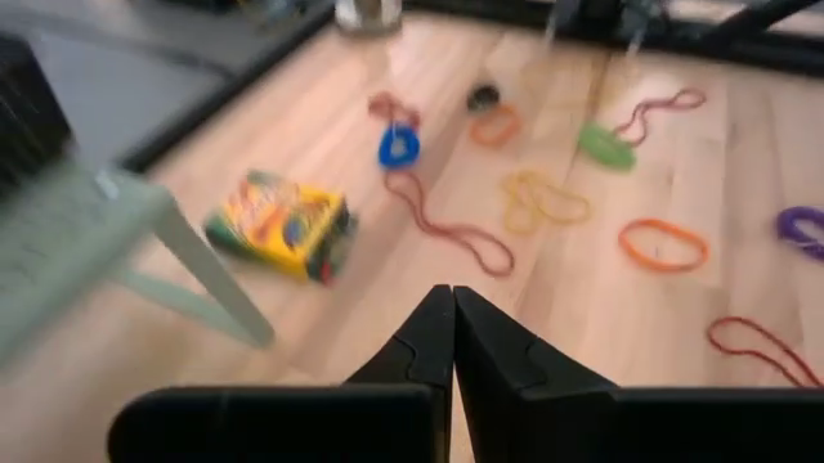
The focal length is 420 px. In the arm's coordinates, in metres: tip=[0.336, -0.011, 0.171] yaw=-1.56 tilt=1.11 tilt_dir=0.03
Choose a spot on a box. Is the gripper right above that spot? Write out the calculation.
Box: pixel (285, 224)
Going straight down, the gripper lands: below the picture
Offset right in the picture ≈ -0.120 m
Offset up in the picture ≈ 0.176 m
Picture right, in the arm's axes = (cos(yaw), sin(yaw)) = (cos(-1.56), sin(-1.56)) = (0.011, -1.000)
Picture up, in the arm's axes = (-sin(yaw), cos(yaw)) = (1.000, 0.011)
Move = offset right · picture right + offset up · picture up = -0.120 · (0.011, -1.000) + 0.176 · (1.000, 0.011) = (0.175, 0.122) m
New position = tip + move = (0.336, -0.011) + (0.175, 0.122) = (0.511, 0.111) m
Length of the move = √(0.175² + 0.122²) = 0.213 m
Lined up (within 0.02 m)? 0.213 ≥ 0.02, so no
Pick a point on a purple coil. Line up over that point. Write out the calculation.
Purple coil: pixel (802, 212)
Going straight down, the gripper lands: below the picture
Offset right in the picture ≈ 0.314 m
Offset up in the picture ≈ 0.196 m
Picture right, in the arm's axes = (cos(yaw), sin(yaw)) = (cos(-1.56), sin(-1.56)) = (0.011, -1.000)
Picture up, in the arm's axes = (-sin(yaw), cos(yaw)) = (1.000, 0.011)
Move = offset right · picture right + offset up · picture up = 0.314 · (0.011, -1.000) + 0.196 · (1.000, 0.011) = (0.199, -0.312) m
New position = tip + move = (0.336, -0.011) + (0.199, -0.312) = (0.535, -0.323) m
Length of the move = √(0.199² + (-0.312)²) = 0.370 m
Lined up before moving (within 0.02 m)? 0.370 ≥ 0.02, so no
